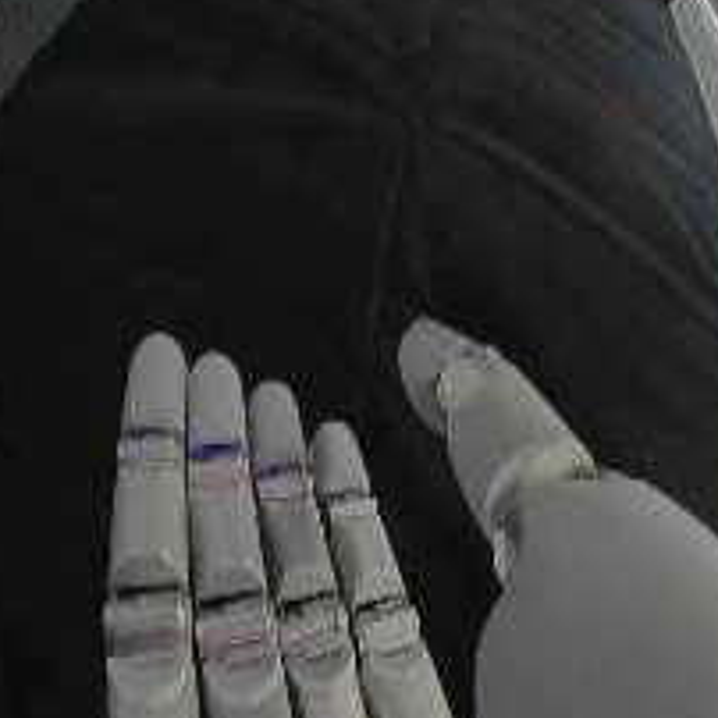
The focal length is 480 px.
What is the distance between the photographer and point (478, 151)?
0.945 metres

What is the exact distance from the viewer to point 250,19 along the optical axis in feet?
3.139

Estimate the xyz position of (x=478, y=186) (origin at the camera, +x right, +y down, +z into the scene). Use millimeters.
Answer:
(215, -271, 899)

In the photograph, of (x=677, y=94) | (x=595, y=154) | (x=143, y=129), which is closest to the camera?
(x=143, y=129)

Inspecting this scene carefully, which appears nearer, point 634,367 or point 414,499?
point 414,499

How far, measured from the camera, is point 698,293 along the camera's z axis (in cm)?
99.4

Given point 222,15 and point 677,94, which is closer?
point 222,15

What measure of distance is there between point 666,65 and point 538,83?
92.5 centimetres

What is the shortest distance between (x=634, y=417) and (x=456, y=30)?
87.2 cm

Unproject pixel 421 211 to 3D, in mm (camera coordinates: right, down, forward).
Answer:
(101, -207, 833)

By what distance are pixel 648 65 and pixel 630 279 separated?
1042 millimetres

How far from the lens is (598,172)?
1055 millimetres

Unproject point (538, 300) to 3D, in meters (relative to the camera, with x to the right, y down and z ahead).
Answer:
(0.313, -0.093, 0.822)

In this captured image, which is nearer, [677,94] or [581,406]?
[581,406]

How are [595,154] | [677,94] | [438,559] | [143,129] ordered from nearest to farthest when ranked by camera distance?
1. [438,559]
2. [143,129]
3. [595,154]
4. [677,94]

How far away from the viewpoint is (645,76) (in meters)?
1.426

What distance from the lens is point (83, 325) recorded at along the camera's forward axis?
607 mm

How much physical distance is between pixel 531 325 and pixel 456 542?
0.353 meters

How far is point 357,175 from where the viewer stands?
0.829 meters

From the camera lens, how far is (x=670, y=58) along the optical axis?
162.1cm

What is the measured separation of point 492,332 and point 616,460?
278mm

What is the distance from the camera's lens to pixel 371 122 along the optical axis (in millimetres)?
896

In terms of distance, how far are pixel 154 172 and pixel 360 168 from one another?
0.335m
